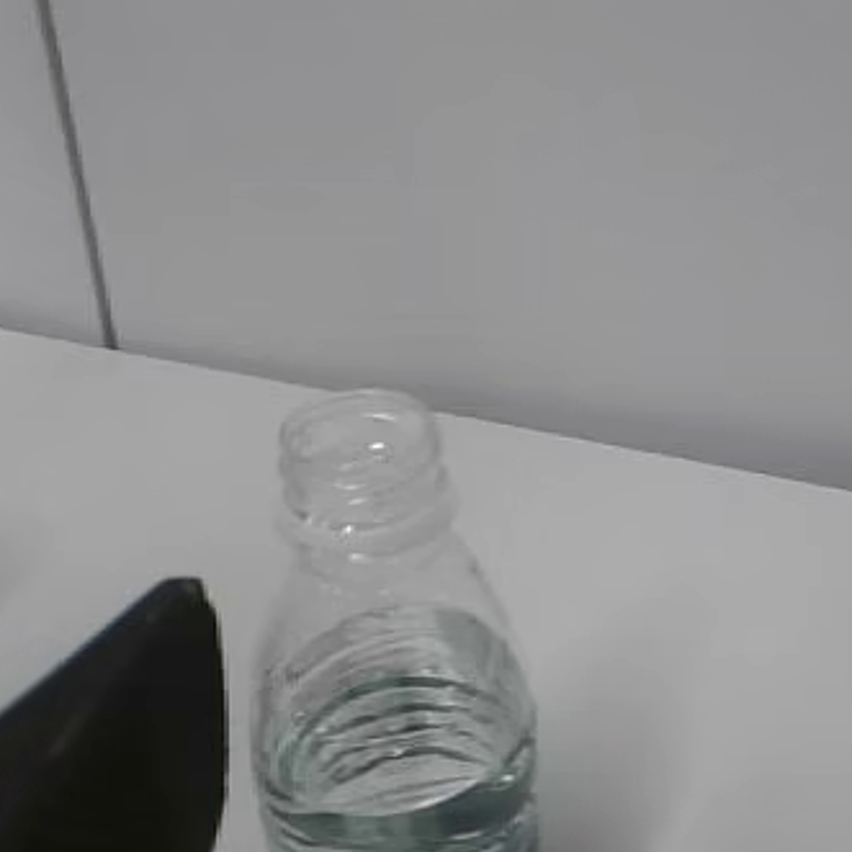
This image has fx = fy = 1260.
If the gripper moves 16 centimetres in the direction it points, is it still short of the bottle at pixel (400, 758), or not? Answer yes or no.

no

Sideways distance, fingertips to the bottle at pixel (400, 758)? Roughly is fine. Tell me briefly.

From here, 3 centimetres left.

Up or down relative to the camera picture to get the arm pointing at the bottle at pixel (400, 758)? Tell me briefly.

Go down.

